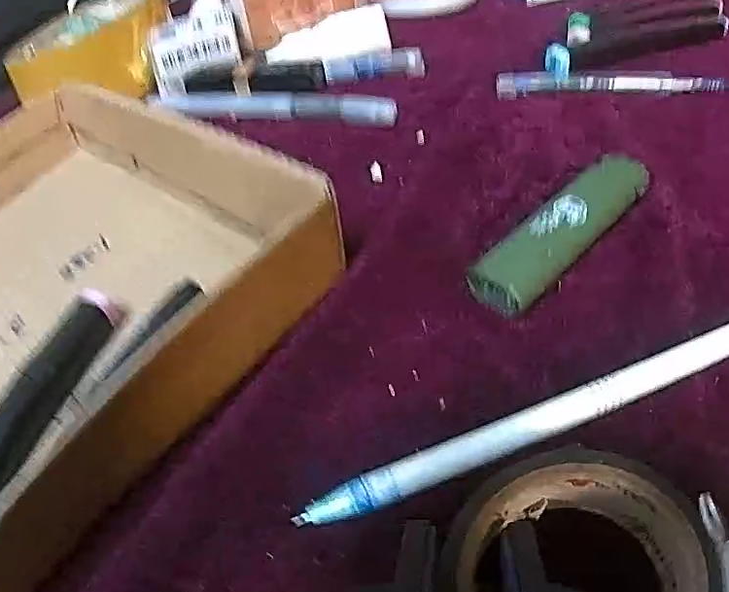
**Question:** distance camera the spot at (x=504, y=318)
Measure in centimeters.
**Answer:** Roughly 16.9cm from the viewpoint.

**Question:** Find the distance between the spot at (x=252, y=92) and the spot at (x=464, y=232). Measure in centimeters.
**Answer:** It's about 14.7cm.

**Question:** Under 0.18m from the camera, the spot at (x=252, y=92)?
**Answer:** no

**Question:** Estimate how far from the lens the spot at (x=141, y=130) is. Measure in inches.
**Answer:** Estimated at 8.8in.

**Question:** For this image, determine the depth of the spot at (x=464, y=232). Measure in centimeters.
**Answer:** The depth is 19.7cm.

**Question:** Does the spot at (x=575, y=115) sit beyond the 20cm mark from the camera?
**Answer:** yes

